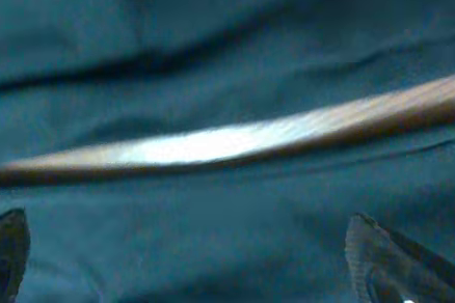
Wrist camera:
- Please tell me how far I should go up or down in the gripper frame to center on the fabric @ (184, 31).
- 0.039 meters up.
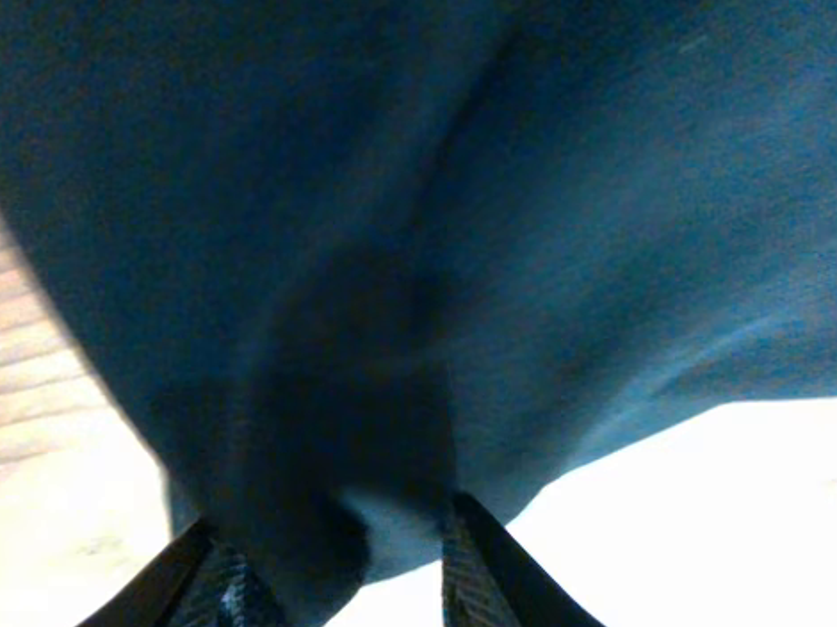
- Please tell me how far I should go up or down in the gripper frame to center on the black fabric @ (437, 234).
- 0.032 meters up.
